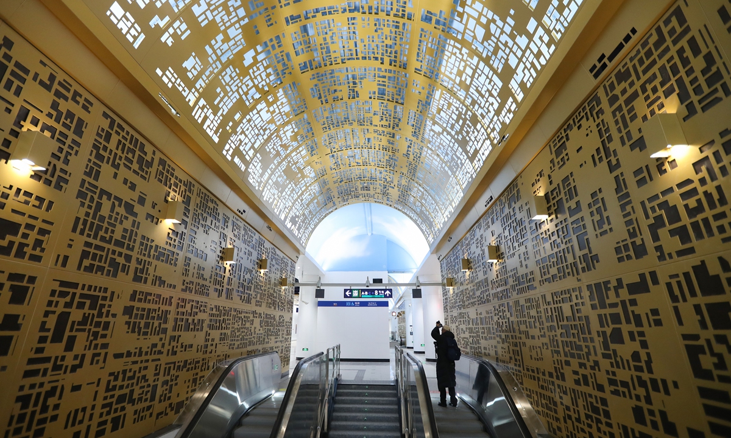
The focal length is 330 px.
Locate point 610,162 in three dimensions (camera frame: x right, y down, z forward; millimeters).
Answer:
(2822, -655, 3770)

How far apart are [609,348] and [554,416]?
73.1 inches

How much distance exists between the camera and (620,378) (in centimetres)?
355

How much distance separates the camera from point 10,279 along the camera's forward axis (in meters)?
3.25

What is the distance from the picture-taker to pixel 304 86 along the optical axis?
8.62 m

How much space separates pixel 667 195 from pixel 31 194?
6348 millimetres

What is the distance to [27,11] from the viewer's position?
3385 mm

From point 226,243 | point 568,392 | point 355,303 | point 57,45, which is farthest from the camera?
point 355,303

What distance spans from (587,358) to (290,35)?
7.74 meters

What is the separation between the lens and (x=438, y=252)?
48.9ft

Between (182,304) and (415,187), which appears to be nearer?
(182,304)

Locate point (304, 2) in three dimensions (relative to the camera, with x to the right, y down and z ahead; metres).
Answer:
(-1.20, -4.27, 6.44)

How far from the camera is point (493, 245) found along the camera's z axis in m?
7.73

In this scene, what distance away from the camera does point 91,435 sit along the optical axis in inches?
160

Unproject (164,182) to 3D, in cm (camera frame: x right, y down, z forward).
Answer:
(-358, -66, 583)

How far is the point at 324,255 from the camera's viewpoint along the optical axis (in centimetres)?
2791

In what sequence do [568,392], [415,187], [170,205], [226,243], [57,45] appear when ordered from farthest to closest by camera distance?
[415,187] → [226,243] → [170,205] → [568,392] → [57,45]

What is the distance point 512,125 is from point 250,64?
5.39 metres

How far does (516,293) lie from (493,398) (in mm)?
1956

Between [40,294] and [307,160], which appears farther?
[307,160]

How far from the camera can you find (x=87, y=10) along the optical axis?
382 centimetres

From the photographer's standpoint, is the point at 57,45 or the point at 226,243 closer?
the point at 57,45

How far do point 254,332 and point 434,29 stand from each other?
30.7 ft
